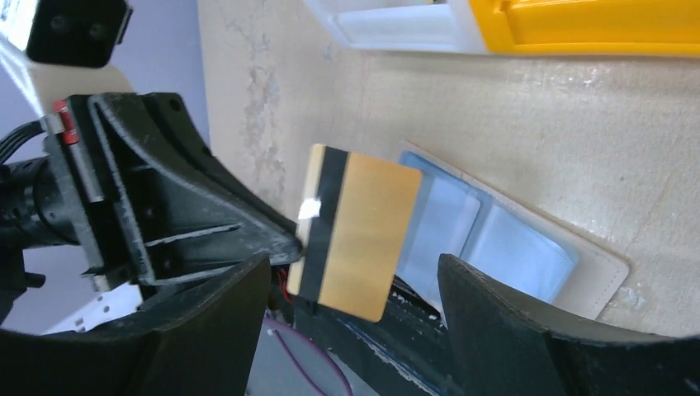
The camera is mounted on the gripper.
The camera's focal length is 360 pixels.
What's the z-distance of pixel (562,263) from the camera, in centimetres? 18.7 cm
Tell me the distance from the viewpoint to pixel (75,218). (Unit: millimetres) 175 mm
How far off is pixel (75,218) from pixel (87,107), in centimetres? 5.4 cm
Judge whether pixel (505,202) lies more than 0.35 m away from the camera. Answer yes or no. no
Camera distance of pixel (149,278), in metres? 0.184 m
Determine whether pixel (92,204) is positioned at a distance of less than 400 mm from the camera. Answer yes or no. yes
